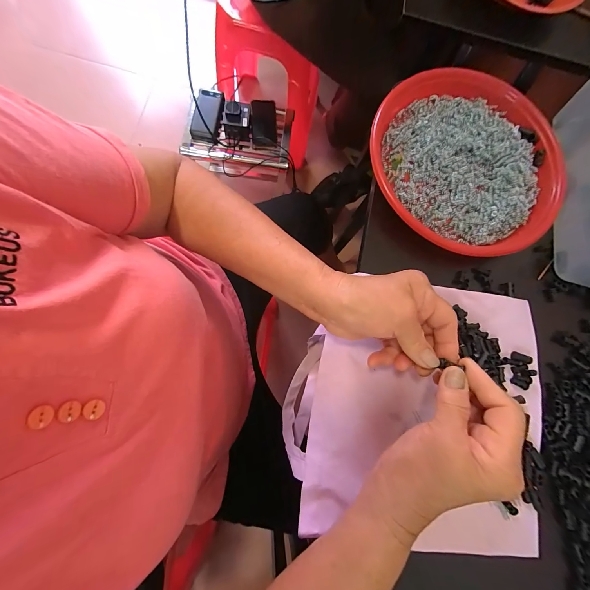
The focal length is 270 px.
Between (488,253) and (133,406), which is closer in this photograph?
(133,406)

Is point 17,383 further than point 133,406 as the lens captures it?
No

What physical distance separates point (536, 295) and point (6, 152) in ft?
1.635

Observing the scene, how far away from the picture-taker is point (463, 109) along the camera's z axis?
34.6cm

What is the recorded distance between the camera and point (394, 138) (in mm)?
335

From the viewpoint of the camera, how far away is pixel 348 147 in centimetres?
111.0

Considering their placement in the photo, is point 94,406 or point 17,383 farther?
point 94,406

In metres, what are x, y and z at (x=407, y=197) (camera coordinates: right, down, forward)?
(0.134, -0.116, 0.323)

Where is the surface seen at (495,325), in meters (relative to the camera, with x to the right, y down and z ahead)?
(0.223, 0.034, 0.302)

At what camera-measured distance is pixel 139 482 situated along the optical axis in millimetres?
188

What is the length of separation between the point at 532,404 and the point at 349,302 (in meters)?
0.246

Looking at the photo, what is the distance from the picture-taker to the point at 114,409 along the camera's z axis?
0.182m

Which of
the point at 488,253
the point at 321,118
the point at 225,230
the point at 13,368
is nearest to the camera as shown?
the point at 13,368

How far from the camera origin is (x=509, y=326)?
30.3cm

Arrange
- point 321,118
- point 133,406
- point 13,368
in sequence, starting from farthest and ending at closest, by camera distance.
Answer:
point 321,118 → point 133,406 → point 13,368

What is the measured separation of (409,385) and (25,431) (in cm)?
30.6

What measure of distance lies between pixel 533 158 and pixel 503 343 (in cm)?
24.1

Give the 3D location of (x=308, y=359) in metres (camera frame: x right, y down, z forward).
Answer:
(0.020, 0.095, 0.399)

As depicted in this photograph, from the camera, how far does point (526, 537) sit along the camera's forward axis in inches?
10.50

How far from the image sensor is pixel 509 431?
0.187 m

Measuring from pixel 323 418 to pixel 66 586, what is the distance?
0.205 m

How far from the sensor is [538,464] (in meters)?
0.278

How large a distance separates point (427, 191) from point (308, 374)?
0.949 ft
